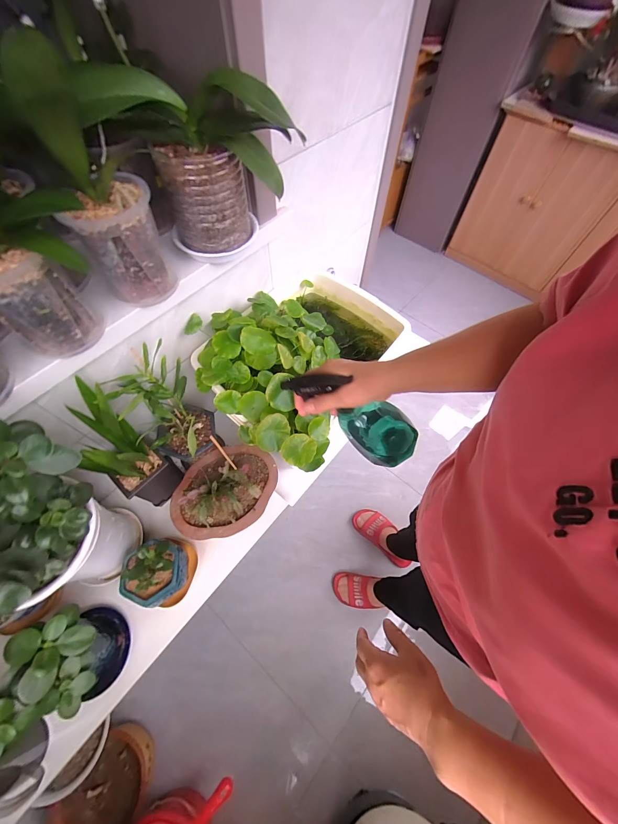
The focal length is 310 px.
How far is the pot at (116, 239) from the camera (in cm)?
50.5
